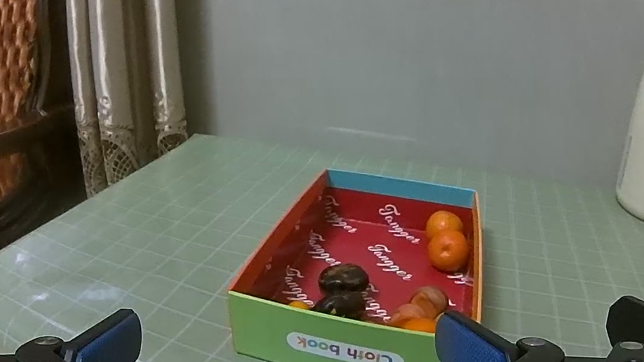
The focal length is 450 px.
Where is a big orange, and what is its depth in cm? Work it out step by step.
Pixel: (448, 250)
Edge pixels: (448, 230), (448, 272)
Apparent span = 272 - 230 = 42 px
Physical span ~ 3.8 cm
Depth = focal length * physical span / apparent span = 450 * 3.8 / 42 = 40.7 cm
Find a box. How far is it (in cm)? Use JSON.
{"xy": [365, 220], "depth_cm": 49.2}
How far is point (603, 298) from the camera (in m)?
0.349
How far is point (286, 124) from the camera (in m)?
0.787
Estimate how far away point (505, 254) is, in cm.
43.2
